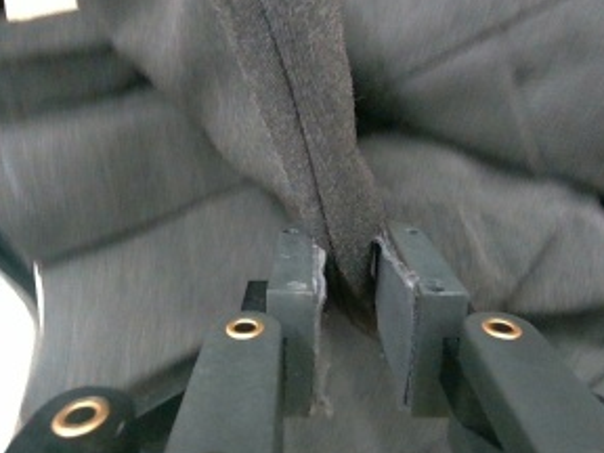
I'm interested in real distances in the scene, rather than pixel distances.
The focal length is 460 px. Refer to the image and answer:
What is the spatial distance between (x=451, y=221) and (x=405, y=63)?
0.164ft

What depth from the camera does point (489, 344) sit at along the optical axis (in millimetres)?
69

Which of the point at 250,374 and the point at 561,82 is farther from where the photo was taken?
the point at 561,82

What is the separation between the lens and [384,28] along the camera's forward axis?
5.46 inches

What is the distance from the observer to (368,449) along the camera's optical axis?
0.13 metres

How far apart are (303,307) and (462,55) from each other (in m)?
0.10

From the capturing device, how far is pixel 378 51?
0.14 metres

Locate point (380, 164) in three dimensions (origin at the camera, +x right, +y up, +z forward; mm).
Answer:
(26, 21, 152)

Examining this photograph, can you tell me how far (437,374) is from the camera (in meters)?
0.08

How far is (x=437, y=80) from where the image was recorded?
0.451ft

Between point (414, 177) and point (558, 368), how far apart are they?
88 mm

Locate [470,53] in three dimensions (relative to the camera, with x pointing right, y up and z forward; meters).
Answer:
(0.049, 0.051, 0.132)

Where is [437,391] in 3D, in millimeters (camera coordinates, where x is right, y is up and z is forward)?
(24, -29, 81)

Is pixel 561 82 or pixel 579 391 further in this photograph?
pixel 561 82

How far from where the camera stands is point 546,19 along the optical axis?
13.0 centimetres

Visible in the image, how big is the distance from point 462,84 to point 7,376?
235mm

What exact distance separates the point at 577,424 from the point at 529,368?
0.01 meters

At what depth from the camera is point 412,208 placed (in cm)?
14.0

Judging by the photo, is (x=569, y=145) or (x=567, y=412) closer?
(x=567, y=412)

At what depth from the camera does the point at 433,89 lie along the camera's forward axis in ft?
0.46
